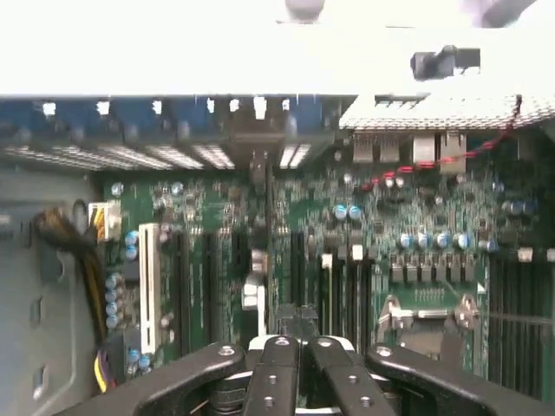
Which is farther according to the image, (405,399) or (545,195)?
(545,195)

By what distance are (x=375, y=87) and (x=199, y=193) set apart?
0.560ft

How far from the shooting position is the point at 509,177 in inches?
9.62

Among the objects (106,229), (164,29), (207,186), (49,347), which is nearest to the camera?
(164,29)

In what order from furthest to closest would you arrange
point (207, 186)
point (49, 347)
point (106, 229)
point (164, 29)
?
1. point (207, 186)
2. point (106, 229)
3. point (49, 347)
4. point (164, 29)

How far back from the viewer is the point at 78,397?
0.217 metres

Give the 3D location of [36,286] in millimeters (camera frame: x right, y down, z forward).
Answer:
(-129, 40, 181)

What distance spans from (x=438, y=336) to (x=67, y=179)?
27.1 centimetres

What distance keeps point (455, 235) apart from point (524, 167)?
7.1 cm

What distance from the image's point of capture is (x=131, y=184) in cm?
23.9

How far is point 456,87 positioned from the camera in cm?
9.2

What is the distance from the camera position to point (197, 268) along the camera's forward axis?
241mm

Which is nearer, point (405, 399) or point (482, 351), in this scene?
point (405, 399)

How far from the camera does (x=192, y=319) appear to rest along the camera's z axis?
0.241 meters

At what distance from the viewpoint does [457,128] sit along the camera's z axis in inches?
8.10

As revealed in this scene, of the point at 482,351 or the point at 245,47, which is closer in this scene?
the point at 245,47

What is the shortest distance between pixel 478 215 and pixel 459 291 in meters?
0.057

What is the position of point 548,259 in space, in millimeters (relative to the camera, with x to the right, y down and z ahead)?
(185, 32, 230)

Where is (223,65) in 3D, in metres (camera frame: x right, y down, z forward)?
(-0.014, -0.039, 0.090)

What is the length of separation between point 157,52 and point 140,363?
21.8 cm

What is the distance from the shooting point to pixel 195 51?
8.9 centimetres

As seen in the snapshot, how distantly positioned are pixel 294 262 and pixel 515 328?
170mm

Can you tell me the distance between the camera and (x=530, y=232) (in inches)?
9.61
